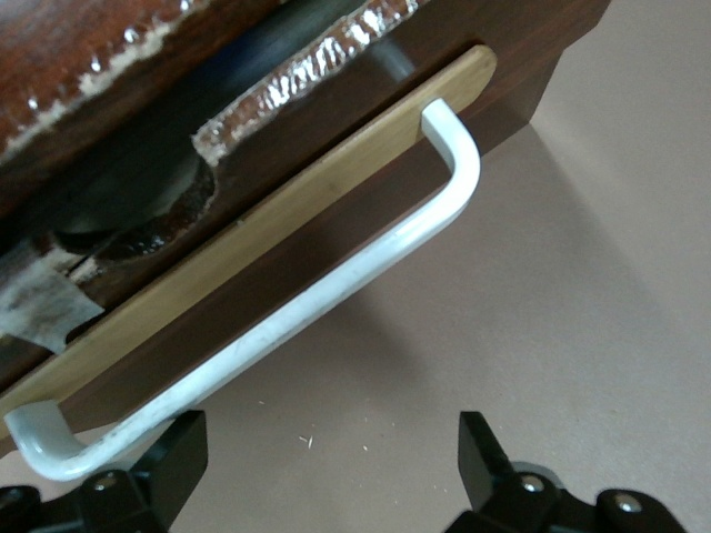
If I'm looking through this camera, how far away is the drawer @ 267,239? In inches, please. Number only.
5.9
Which one's nearer, pixel 388,505 or pixel 149,265?
pixel 149,265
What's farther from the viewpoint: pixel 280,146 or pixel 177,30?
pixel 280,146
Taking pixel 137,108 as the closer one, how much farther is pixel 68,329? In inches, please. Number only.
1.4
